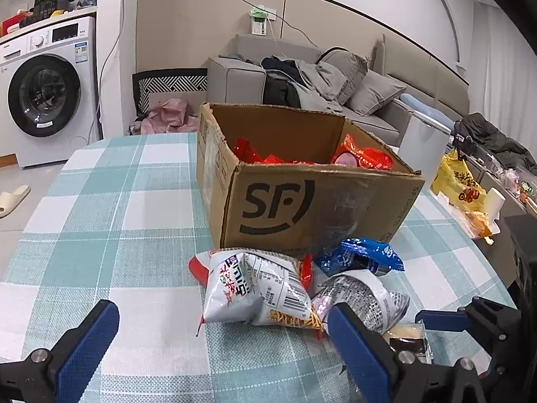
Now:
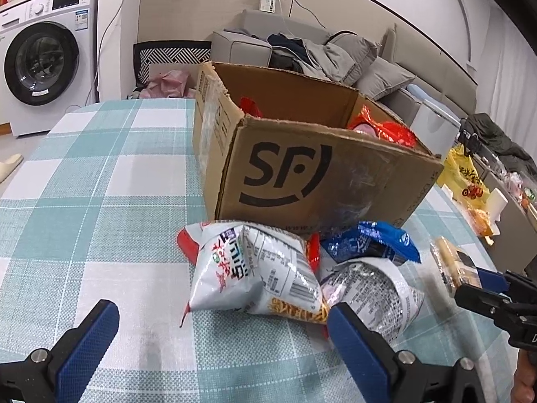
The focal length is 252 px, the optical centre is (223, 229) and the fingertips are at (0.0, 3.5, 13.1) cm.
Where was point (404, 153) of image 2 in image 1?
[382, 177]
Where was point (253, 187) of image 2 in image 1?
[250, 219]
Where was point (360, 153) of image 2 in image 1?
[341, 182]
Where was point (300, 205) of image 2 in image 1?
[291, 231]
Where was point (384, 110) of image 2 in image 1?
[369, 133]
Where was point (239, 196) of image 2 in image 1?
[239, 227]
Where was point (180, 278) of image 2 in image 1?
[194, 298]
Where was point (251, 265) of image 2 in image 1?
[252, 284]
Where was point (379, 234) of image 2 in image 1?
[363, 249]
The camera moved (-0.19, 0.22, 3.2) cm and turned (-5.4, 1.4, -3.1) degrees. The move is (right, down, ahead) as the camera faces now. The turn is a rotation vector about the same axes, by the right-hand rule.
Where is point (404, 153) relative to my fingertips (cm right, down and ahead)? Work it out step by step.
Match in image 1: (382, 177)
Lens distortion: too large to triangulate
Estimated depth ~ 14.3 cm
Right of the camera ~ 13.4 cm
Down from the camera ~ -5.6 cm
From the fingertips = (right, down, depth) - fingertips = (13.4, -5.6, 14.3) - (0.0, 3.5, 13.1) = (13.4, -9.1, 1.2) cm
Would the fingertips close on that exact spot? no
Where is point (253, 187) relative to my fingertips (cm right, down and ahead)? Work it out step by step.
Match in image 1: (250, 219)
Lens distortion: small
With the camera's turn undone = (250, 219) rotated by (5.4, -1.4, 3.1) degrees = (245, 196)
Parallax in y = 196 - 187 = 9 px, too small to triangulate
Estimated depth ~ 15.3 cm
Right of the camera = (x - centre x) * depth / focal length = (253 - 223) * 15.3 / 252 = 1.8 cm
Down from the camera = (y - centre y) * depth / focal length = (187 - 229) * 15.3 / 252 = -2.6 cm
From the fingertips = (right, down, depth) - fingertips = (1.8, -2.6, 15.3) - (0.0, 3.5, 13.1) = (1.8, -6.1, 2.2) cm
Would the fingertips close on that exact spot? no
